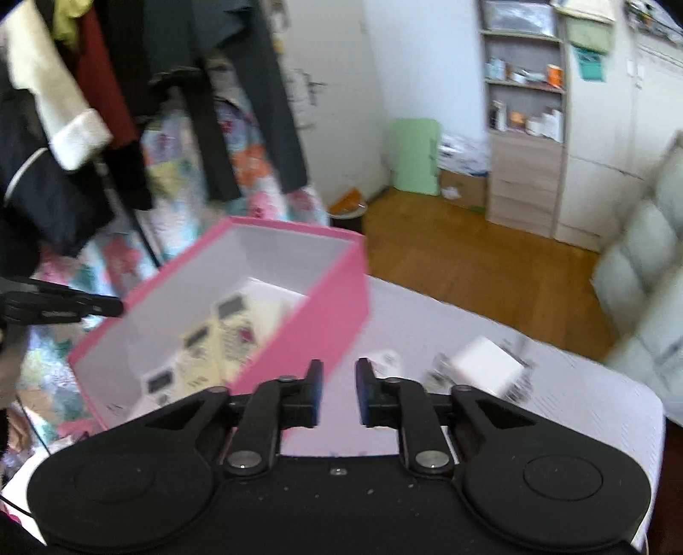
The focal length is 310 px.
Pixel (485, 274) is how far from the camera? Roughly is fine. Reply in plain English.
1.5 m, roughly.
Which is the closer of the two, pixel (325, 450) or pixel (413, 275)? Reply in plain English.
Pixel (325, 450).
camera-to-pixel (508, 213) minus camera-to-pixel (589, 153)? Roughly is fine. Reply in plain English.
I'd say 0.6 m.
